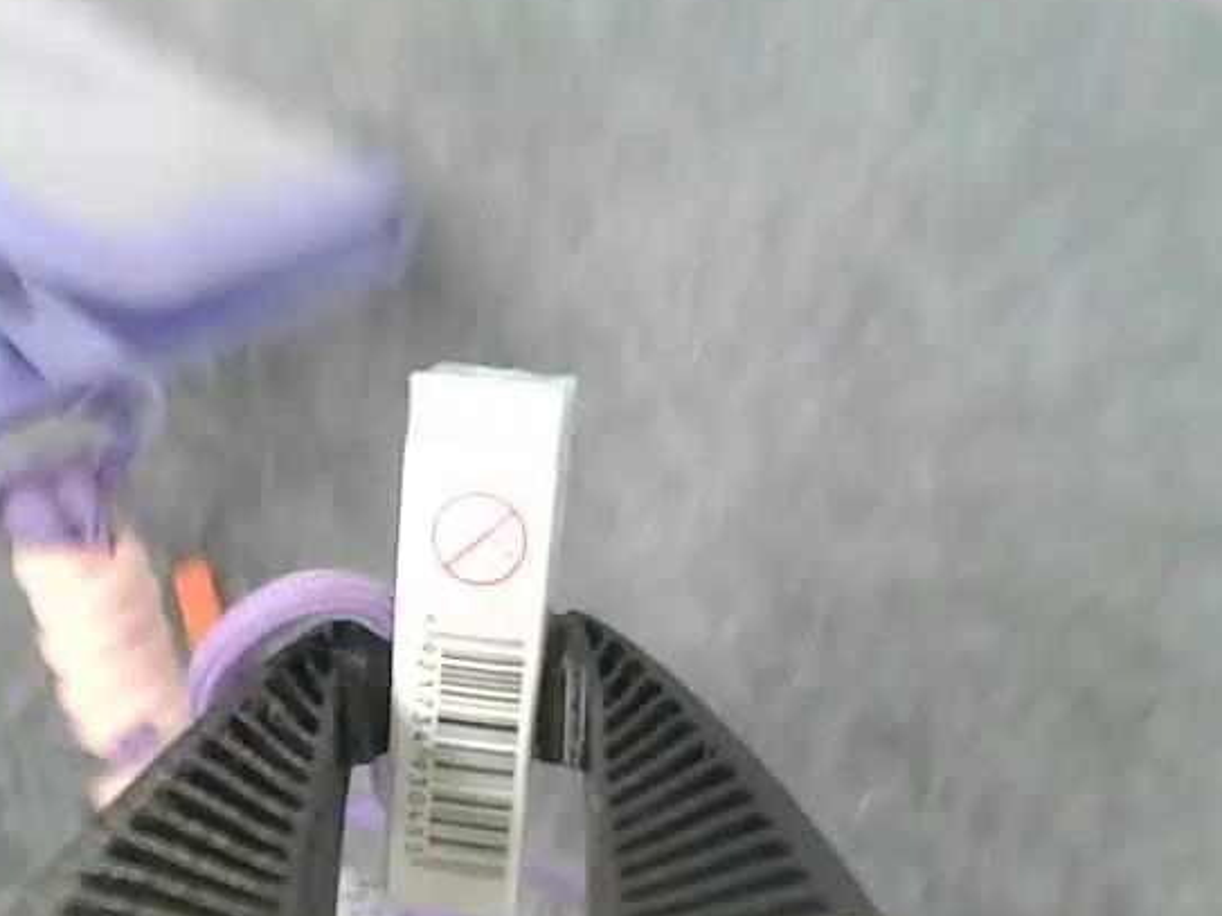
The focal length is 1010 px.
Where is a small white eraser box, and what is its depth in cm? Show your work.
Position in the image: (475, 608)
Endpoints: (432, 908), (493, 369)
Size in the image = √((493 - 432)² + (908 - 369)²) = 542 px
True size ≈ 6.5 cm
Distance from the camera = focal length · true size / size in the image = 1010 · 6.5 / 542 = 12.1 cm
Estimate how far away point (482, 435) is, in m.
0.108
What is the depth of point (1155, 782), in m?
0.273
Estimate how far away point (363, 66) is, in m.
0.326
